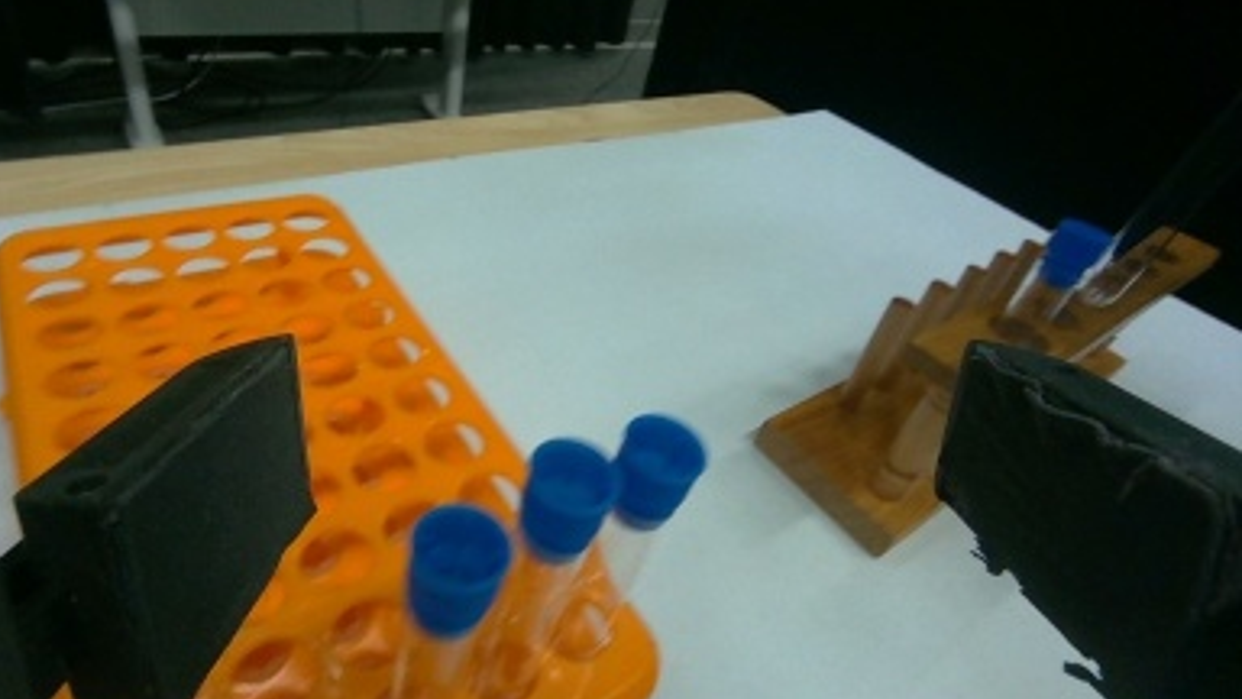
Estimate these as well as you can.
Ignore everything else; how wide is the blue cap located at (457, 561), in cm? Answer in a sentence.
The real-world width of the blue cap located at (457, 561) is close to 1.5 cm.
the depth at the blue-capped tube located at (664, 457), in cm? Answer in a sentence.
In camera coordinates, the blue-capped tube located at (664, 457) has a depth of 13.2 cm.
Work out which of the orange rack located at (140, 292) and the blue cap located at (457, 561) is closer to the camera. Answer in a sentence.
Between the orange rack located at (140, 292) and the blue cap located at (457, 561), the one closer to the camera is the blue cap.
